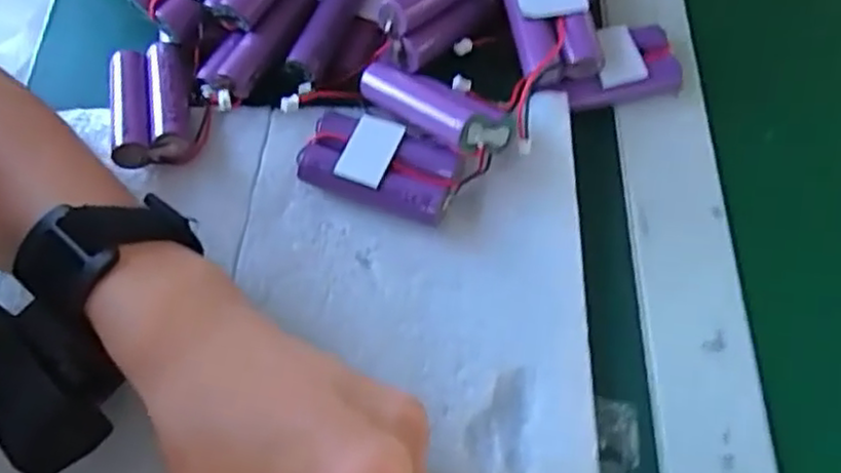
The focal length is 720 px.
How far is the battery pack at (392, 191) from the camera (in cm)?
31.3
